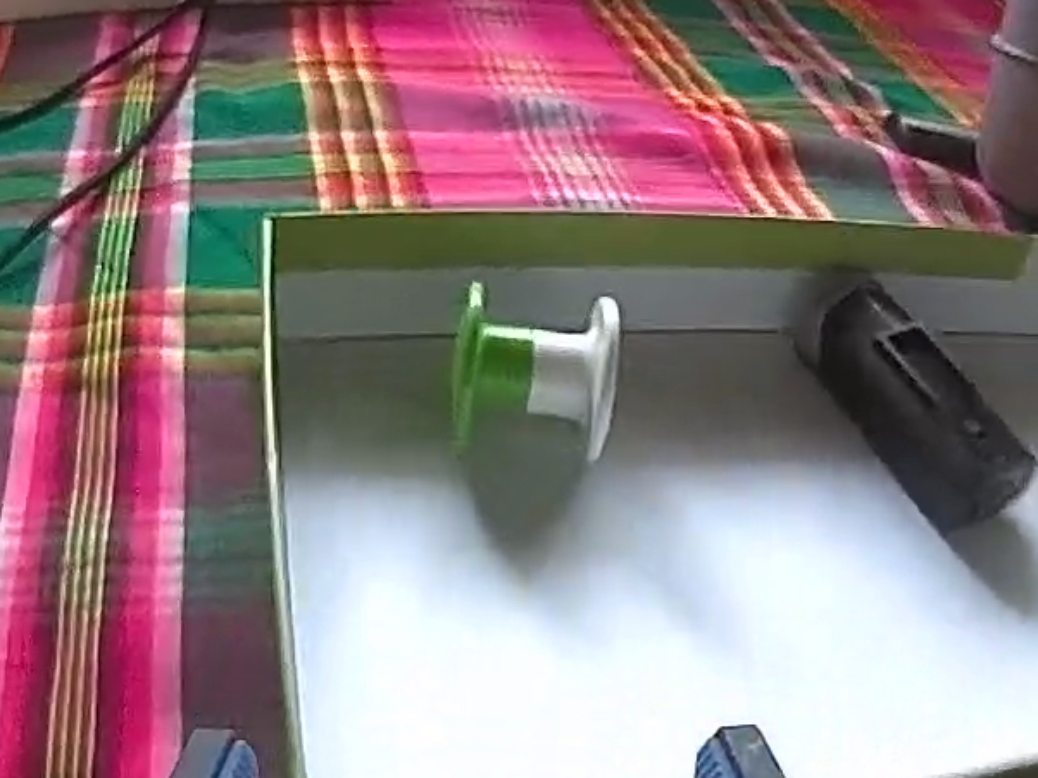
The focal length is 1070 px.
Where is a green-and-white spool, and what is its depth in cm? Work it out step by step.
Position in the image: (507, 373)
Endpoints: (452, 364), (617, 377)
Size in pixels = √((617 − 452)² + (377 − 364)²) = 166 px
Physical size ≈ 3.2 cm
Distance = focal length × physical size ÷ size in pixels = 1070 × 3.2 ÷ 166 = 20.6 cm
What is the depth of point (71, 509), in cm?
20.5
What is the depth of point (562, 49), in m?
0.38
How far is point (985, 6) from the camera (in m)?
0.53
